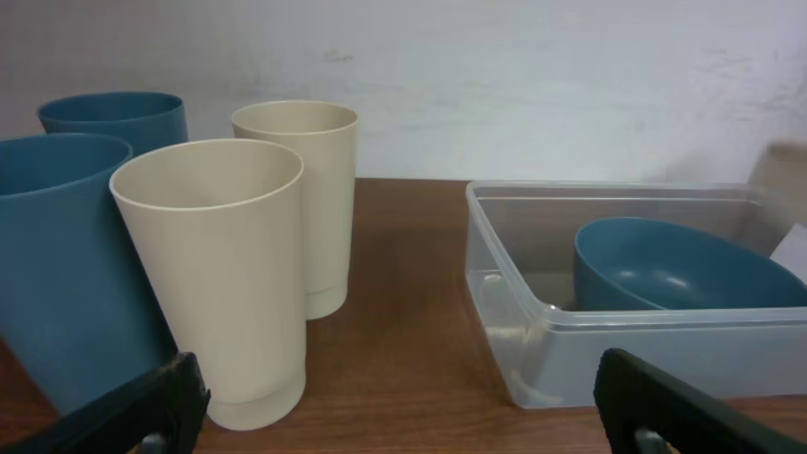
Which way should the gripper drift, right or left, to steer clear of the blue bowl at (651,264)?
left

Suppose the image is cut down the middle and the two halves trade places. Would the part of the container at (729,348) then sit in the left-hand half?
yes

